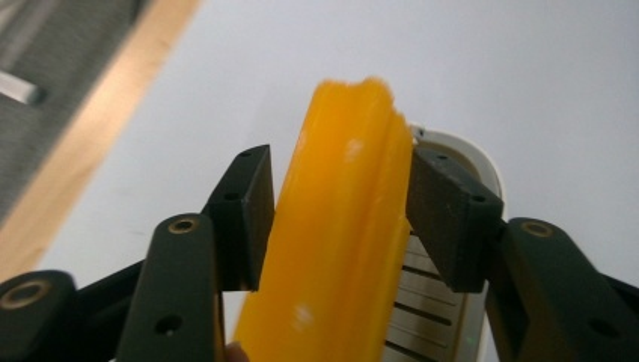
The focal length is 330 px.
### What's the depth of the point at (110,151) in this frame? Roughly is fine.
9 inches

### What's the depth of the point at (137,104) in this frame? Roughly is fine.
9 inches

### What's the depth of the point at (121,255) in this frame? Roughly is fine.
8 inches

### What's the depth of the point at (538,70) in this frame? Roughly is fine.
8 inches

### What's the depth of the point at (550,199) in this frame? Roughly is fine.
7 inches

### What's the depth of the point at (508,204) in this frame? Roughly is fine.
7 inches

